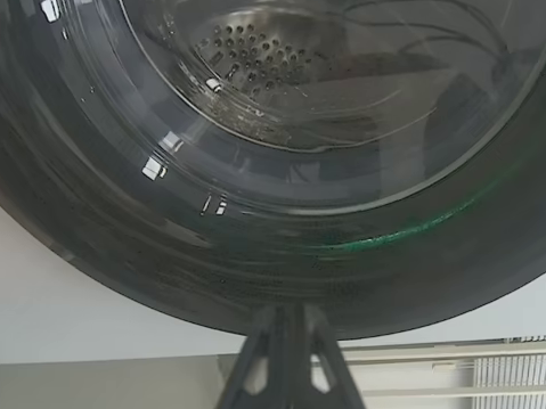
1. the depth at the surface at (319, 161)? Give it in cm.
40.1 centimetres, roughly.
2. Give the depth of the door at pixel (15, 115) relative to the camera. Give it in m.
The door at pixel (15, 115) sits about 0.342 metres away.
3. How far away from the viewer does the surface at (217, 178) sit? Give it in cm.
39.9 centimetres.
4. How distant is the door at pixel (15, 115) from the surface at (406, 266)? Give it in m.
Best guess: 0.267 metres.
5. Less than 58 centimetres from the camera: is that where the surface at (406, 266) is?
yes
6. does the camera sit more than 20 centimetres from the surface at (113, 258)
yes
